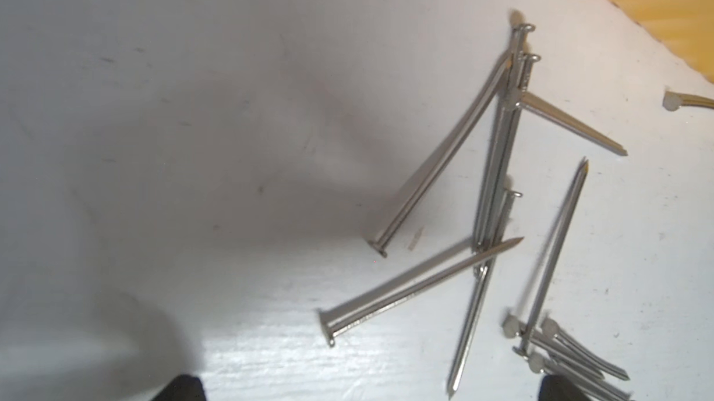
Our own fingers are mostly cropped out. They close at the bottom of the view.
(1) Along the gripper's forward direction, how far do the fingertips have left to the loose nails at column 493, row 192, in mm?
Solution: 54 mm.
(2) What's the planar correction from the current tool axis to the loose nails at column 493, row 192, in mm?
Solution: 40 mm right; 22 mm up.
